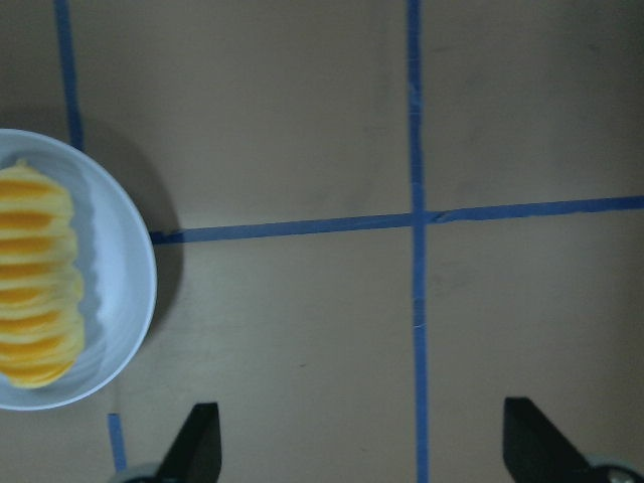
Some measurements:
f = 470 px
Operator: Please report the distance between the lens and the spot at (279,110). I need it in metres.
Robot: 0.335 m
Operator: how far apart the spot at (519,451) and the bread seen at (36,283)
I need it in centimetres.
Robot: 30.8 cm
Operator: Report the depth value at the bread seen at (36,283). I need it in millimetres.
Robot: 310 mm
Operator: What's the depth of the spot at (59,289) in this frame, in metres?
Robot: 0.323 m
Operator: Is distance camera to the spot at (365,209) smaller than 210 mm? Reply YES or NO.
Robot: NO
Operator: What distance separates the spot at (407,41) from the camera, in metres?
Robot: 0.330 m
